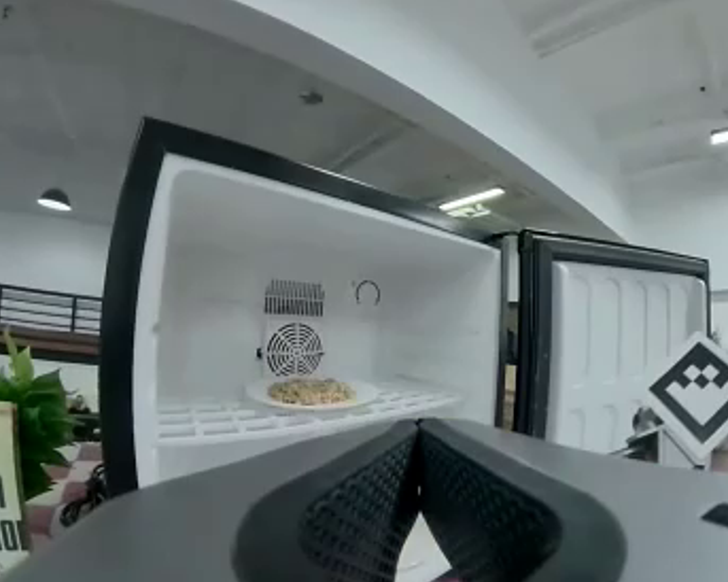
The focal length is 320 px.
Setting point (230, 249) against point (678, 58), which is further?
point (678, 58)

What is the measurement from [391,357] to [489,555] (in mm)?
467

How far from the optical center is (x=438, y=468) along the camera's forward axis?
0.095 metres

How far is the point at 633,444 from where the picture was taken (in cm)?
15.6

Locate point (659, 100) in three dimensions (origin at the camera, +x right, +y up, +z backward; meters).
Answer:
(3.062, 2.009, -2.173)

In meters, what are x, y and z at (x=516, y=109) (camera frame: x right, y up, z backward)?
(1.076, 1.322, -1.932)

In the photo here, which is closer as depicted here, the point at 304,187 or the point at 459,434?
the point at 459,434

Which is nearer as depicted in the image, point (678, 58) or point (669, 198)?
point (678, 58)

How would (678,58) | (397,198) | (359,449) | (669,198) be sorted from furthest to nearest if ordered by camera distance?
1. (669,198)
2. (678,58)
3. (397,198)
4. (359,449)

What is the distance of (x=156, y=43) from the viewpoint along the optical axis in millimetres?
1868

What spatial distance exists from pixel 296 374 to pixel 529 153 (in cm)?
228.3

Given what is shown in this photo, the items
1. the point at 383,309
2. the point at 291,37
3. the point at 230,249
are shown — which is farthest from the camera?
the point at 291,37

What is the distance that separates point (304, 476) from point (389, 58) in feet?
5.458

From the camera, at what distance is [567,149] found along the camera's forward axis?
239.4 cm

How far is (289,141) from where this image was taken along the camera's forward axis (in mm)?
3301

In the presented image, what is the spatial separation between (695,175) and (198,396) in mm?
5138

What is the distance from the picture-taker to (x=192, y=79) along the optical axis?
7.571ft

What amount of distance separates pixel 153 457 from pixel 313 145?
12.014 ft

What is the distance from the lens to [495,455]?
0.079m

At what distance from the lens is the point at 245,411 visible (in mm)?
313

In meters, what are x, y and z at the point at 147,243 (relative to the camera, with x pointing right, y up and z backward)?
(-0.135, 0.027, -0.185)

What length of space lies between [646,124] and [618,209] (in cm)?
112.9

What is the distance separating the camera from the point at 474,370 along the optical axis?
40.2 cm
